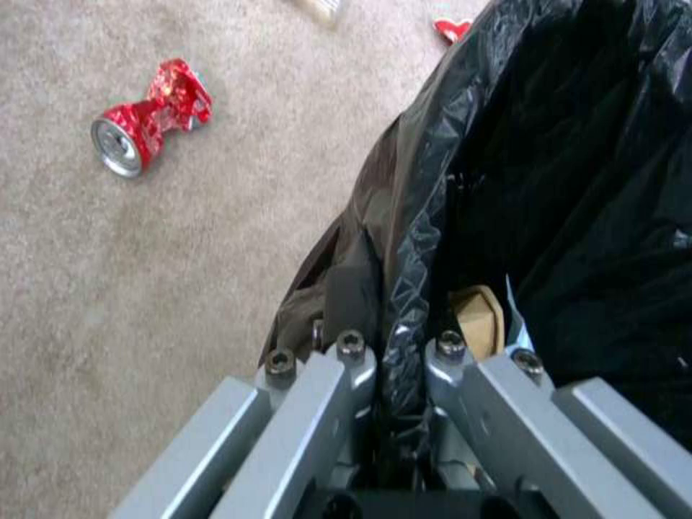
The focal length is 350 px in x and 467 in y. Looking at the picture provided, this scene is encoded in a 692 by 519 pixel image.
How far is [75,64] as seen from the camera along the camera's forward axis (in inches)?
15.66

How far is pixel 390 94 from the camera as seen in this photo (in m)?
0.59

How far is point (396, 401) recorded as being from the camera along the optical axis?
0.10 metres

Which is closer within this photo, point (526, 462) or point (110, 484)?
point (526, 462)

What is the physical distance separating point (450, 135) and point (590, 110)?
104 millimetres

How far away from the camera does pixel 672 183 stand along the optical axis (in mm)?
162

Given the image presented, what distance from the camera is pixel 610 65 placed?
5.55 inches

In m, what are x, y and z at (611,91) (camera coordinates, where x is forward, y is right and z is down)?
(0.150, 0.114, -0.053)

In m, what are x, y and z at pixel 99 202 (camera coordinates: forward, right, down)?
(0.367, -0.258, -0.043)

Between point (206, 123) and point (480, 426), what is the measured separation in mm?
441

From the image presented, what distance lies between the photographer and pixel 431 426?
0.323ft

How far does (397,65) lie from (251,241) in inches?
14.73

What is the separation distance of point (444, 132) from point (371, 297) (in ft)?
0.14

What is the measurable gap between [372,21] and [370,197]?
57.8 centimetres

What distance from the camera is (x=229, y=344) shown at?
376 mm

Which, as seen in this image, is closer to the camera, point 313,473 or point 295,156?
point 313,473

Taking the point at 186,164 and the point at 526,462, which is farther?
the point at 186,164

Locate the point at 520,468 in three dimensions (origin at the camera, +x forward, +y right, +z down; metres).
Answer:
(0.073, 0.036, 0.033)

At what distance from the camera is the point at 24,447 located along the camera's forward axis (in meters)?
0.29

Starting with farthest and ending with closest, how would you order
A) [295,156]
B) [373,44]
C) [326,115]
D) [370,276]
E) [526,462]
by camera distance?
[373,44], [326,115], [295,156], [370,276], [526,462]

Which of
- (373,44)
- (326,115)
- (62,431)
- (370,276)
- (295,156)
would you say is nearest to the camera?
(370,276)

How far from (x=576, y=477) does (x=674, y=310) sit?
171mm

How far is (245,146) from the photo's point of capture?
1.492 feet
